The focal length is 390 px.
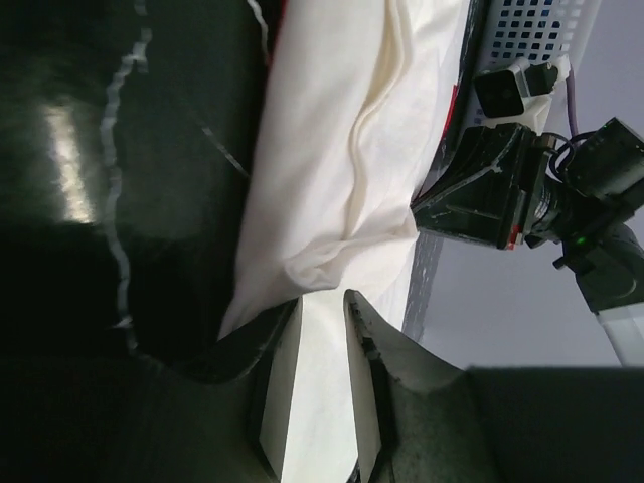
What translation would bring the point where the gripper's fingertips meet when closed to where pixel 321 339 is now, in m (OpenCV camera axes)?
(0.001, 0.023, 0.028)

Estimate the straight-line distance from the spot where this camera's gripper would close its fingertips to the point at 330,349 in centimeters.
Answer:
5.1

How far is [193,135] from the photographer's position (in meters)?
0.087

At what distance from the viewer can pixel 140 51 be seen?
0.070m

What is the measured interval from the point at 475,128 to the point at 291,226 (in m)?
0.292

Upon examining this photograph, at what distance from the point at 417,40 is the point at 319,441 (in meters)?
0.207

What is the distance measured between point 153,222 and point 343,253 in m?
0.086

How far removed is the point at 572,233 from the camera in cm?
36.8

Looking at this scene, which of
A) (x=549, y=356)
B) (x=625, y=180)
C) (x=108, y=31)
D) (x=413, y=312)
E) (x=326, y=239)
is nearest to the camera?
(x=108, y=31)

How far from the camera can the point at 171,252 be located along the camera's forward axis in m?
0.091

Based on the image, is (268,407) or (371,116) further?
(371,116)

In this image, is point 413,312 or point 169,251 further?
point 413,312

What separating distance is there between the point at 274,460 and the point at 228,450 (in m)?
0.038

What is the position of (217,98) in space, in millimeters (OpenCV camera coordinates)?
(-25, -34, 91)

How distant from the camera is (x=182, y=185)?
0.088 m

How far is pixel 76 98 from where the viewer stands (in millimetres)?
62

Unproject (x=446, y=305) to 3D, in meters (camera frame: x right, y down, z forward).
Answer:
(0.273, 0.134, 0.872)

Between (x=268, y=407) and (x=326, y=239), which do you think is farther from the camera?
(x=326, y=239)

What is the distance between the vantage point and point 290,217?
0.117 meters

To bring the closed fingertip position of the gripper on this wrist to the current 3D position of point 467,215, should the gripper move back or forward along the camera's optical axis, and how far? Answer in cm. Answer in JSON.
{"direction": "forward", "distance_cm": 17.0}

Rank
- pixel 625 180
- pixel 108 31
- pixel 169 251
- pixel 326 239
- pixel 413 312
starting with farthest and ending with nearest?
1. pixel 413 312
2. pixel 625 180
3. pixel 326 239
4. pixel 169 251
5. pixel 108 31

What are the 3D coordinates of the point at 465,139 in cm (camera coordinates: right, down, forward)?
(12.8, -9.6, 35.4)

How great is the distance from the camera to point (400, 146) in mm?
177

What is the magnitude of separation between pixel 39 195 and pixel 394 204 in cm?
15.1

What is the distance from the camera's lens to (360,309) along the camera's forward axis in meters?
0.116

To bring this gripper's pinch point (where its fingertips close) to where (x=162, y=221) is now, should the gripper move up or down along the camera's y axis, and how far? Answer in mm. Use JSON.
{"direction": "up", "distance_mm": 24}
